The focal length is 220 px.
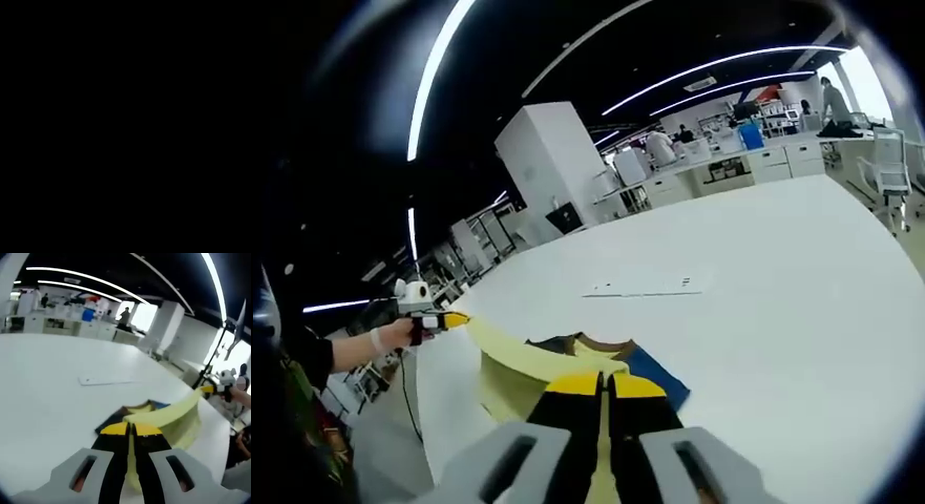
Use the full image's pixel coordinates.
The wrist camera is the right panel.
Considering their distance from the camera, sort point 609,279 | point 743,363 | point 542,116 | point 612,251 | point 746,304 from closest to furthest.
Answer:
1. point 743,363
2. point 746,304
3. point 609,279
4. point 612,251
5. point 542,116

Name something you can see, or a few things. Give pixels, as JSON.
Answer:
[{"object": "yellow garment", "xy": [527, 363]}]

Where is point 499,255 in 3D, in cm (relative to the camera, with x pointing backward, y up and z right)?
(-582.7, 32.0, -290.9)

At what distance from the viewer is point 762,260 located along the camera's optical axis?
1.087 ft

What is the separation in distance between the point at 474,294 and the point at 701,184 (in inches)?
118.10

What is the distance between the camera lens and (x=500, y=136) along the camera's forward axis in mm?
2813

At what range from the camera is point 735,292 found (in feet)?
1.013

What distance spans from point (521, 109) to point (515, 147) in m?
0.623

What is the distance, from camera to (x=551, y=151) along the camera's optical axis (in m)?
2.626

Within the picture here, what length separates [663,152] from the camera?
3567mm

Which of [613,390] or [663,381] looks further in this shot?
[663,381]

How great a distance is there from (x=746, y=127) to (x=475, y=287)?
9.162ft

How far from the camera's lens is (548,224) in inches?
128.93

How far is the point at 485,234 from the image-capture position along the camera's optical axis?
5.721 metres

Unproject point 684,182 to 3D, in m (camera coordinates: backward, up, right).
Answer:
(-2.209, 0.940, 0.914)

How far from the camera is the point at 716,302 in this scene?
0.316m

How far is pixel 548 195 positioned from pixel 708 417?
10.437ft

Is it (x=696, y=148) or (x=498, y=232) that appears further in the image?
(x=498, y=232)
